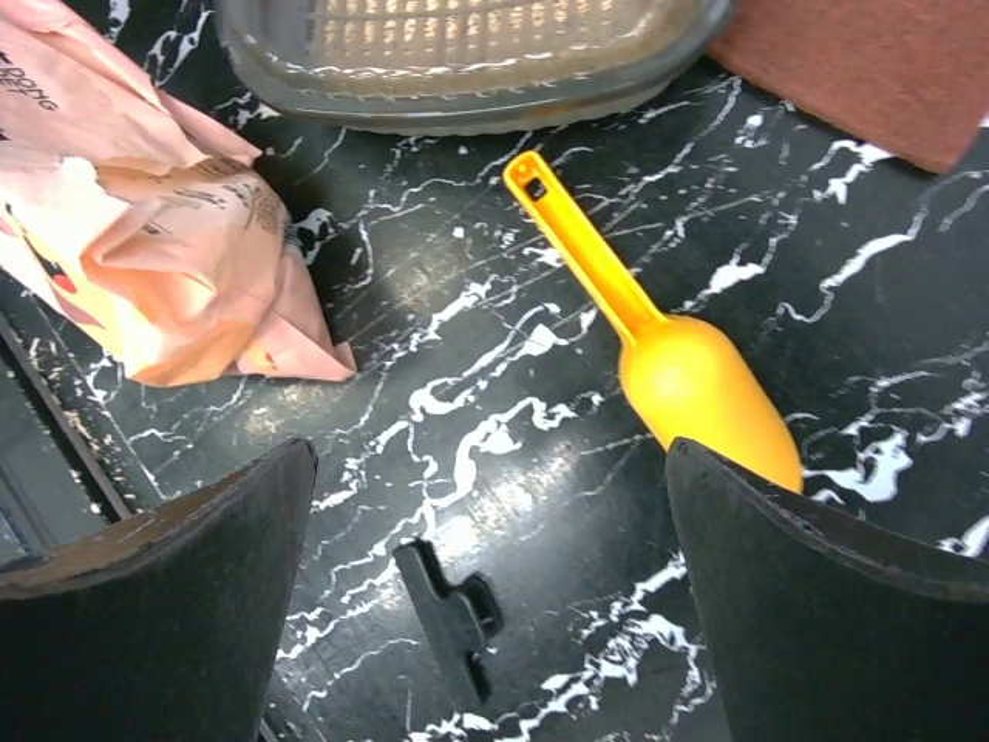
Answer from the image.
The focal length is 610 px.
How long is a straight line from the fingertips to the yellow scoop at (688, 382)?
~17.0 centimeters.

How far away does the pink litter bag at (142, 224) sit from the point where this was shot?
~25.2 centimeters.

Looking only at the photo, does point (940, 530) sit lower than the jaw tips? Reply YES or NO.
YES.

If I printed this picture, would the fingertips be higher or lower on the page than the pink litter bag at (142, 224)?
Lower.

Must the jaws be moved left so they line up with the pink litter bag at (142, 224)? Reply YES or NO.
YES.

